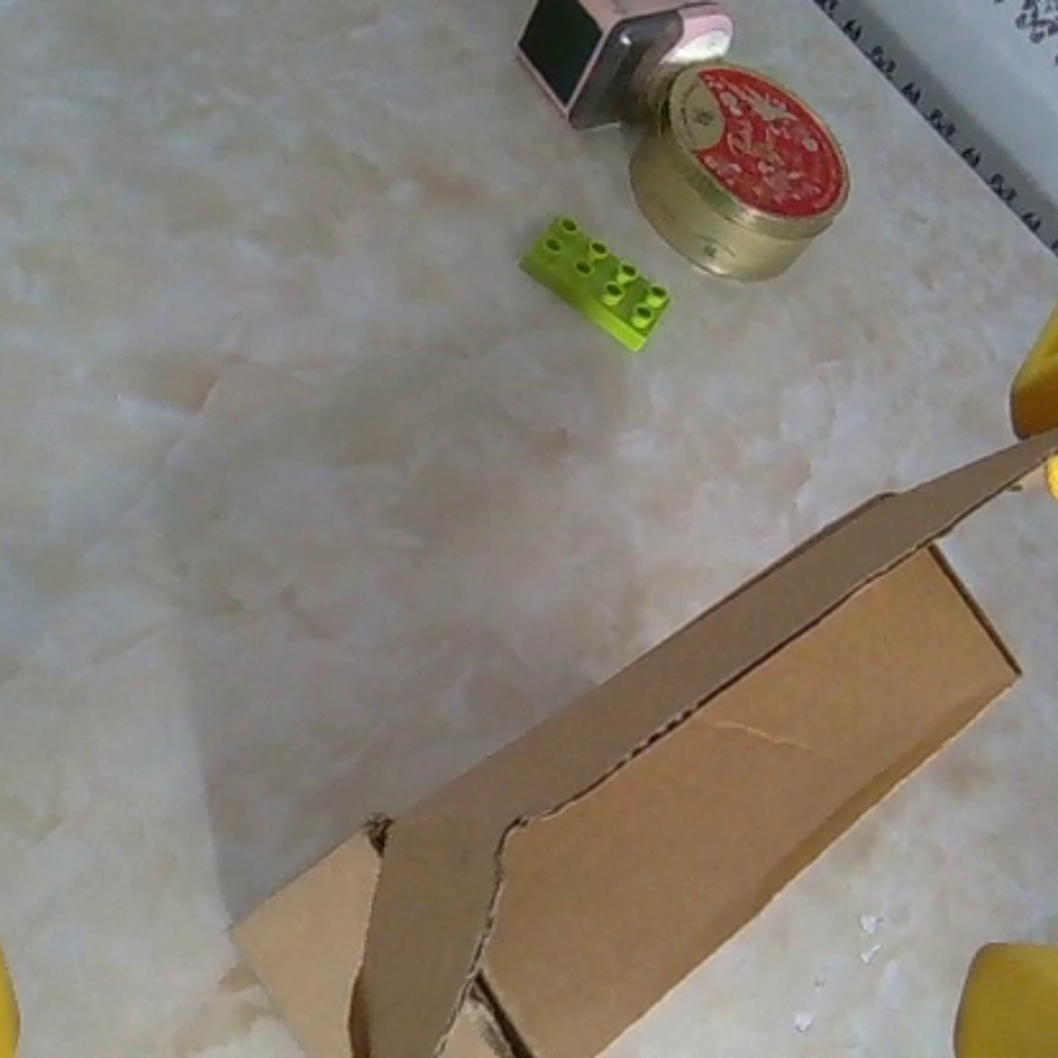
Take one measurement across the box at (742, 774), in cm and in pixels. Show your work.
True span ~ 20.8 cm
Opposite edges: (308, 1056), (983, 619)
Apparent span = sqrt((983 - 308)**2 + (1056 - 619)**2) = 804 px
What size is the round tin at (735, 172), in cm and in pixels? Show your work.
True span ~ 9.1 cm
Opposite edges: (654, 118), (820, 229)
Apparent span = sqrt((820 - 654)**2 + (229 - 118)**2) = 200 px
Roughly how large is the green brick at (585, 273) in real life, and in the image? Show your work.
True span ~ 6.2 cm
Opposite edges: (540, 239), (655, 325)
Apparent span = sqrt((655 - 540)**2 + (325 - 239)**2) = 144 px
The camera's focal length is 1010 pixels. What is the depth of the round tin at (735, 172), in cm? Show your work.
Distance = focal length * true span / apparent span = 1010 * 9.1 / 200 = 46.0 cm
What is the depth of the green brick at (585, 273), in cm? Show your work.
Distance = focal length * true span / apparent span = 1010 * 6.2 / 144 = 43.5 cm
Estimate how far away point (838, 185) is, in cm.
47.1
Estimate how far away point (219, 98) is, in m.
0.414
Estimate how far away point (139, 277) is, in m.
0.367
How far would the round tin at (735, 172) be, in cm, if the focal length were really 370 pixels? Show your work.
Distance = focal length * true span / apparent span = 370 * 9.1 / 200 = 16.8 cm
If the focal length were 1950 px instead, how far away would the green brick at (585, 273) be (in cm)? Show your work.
Distance = focal length * true span / apparent span = 1950 * 6.2 / 144 = 84.0 cm
